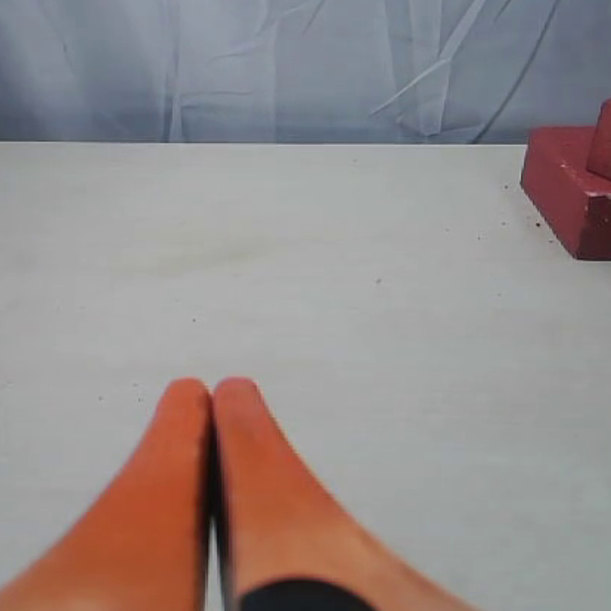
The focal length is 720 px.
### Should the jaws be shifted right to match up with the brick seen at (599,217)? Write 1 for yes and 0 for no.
1

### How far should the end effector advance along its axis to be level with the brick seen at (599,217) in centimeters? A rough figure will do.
Around 35 cm

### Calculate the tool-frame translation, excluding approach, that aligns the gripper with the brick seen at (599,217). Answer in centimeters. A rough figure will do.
Right by 26 cm and down by 8 cm

